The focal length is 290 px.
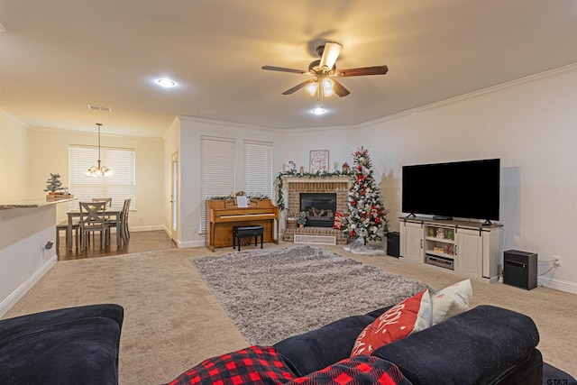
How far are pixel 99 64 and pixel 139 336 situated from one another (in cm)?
298

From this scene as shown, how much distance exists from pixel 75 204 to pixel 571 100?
997 centimetres

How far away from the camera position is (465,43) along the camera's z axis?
2.88m

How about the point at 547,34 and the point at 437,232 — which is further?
the point at 437,232

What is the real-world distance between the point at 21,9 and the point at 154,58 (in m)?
1.10

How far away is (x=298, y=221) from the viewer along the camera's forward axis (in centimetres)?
676

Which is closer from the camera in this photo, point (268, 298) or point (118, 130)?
point (268, 298)

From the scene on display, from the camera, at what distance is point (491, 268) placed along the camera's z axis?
3.85 meters

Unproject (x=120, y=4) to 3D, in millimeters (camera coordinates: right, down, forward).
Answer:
(-1321, -1473, 2281)

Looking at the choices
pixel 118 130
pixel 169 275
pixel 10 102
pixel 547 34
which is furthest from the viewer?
pixel 118 130

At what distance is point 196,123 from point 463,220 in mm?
5153

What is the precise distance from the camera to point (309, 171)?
6.89 meters

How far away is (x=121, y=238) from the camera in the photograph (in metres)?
6.39

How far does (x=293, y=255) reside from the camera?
5.17 metres

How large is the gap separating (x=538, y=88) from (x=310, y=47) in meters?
3.08

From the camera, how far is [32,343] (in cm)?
124

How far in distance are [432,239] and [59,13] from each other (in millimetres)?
5194

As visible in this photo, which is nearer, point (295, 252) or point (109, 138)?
point (295, 252)

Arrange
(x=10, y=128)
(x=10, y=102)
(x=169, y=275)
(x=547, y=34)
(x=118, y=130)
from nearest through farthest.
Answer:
(x=547, y=34), (x=169, y=275), (x=10, y=102), (x=10, y=128), (x=118, y=130)

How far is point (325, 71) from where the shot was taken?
2902 millimetres

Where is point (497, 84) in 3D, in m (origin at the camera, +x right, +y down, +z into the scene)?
(2.87, -1.49, 3.99)

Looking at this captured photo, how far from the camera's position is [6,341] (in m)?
1.29

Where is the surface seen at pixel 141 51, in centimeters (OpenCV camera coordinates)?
(-155, -148, 305)
